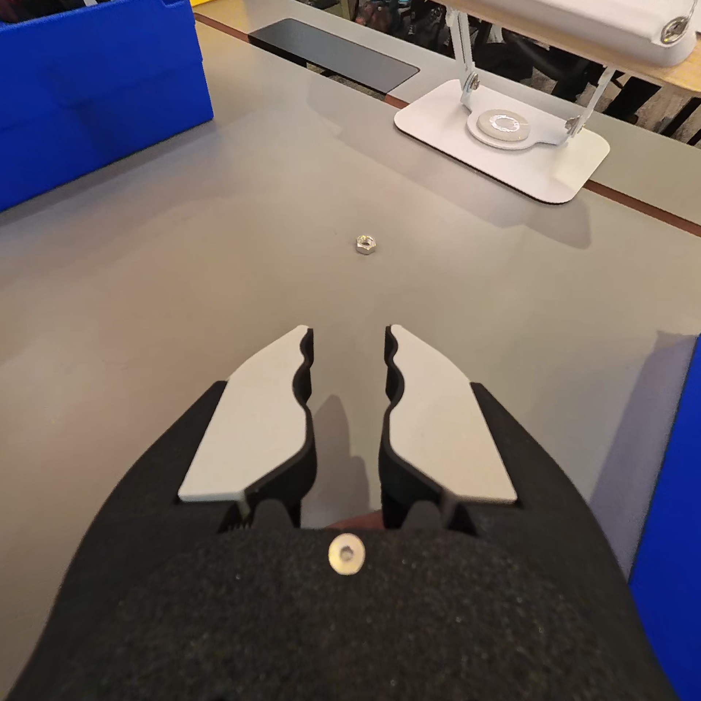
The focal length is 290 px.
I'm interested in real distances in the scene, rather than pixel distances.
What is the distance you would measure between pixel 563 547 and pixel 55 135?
16.42 inches

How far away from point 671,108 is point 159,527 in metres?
3.276

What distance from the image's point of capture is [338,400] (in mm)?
200

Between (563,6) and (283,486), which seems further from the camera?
(563,6)

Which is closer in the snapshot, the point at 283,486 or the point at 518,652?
the point at 518,652

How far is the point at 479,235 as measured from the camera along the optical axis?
0.280 m

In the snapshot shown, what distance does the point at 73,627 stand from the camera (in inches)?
1.75

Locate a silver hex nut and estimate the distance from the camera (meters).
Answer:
[366,245], 0.258 meters

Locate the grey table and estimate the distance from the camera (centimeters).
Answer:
[152,303], 22.8 centimeters

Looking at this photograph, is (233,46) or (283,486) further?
(233,46)

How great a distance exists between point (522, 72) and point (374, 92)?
6.724 ft

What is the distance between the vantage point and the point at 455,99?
1.260ft

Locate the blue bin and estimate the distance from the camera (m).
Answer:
[95, 95], 0.253 m

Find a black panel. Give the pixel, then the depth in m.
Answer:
(333,53), 0.435 m

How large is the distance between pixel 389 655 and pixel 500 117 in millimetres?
479

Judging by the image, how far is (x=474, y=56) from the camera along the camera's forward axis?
1720 millimetres

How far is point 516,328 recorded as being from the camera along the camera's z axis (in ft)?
0.768

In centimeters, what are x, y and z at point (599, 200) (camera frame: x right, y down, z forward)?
(26.3, -15.9, 31.1)

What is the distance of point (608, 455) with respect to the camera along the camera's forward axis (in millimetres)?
193

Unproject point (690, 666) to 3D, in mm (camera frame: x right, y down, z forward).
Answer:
(133, 123, 115)

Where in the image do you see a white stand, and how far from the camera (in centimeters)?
[504,152], 33.6 centimeters

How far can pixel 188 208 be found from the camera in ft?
0.906
